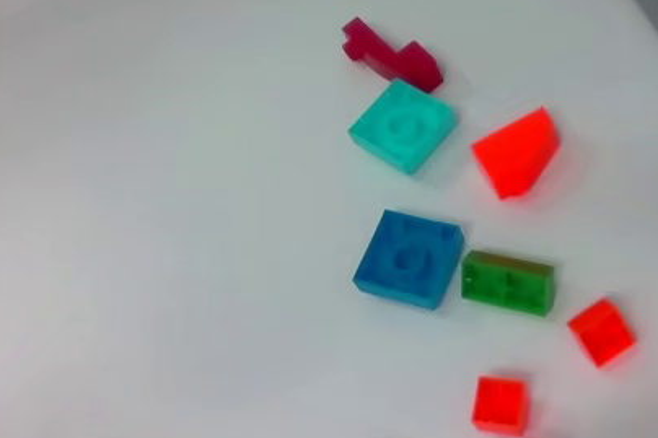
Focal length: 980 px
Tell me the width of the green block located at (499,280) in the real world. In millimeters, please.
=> 18 millimeters.
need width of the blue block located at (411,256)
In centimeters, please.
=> 3.4 centimeters.
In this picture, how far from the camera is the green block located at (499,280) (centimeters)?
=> 34.6 centimeters.
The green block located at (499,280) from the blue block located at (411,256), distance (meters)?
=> 0.035 meters.
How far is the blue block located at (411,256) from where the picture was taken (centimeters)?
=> 36.0 centimeters.
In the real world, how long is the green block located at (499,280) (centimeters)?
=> 3.4 centimeters.
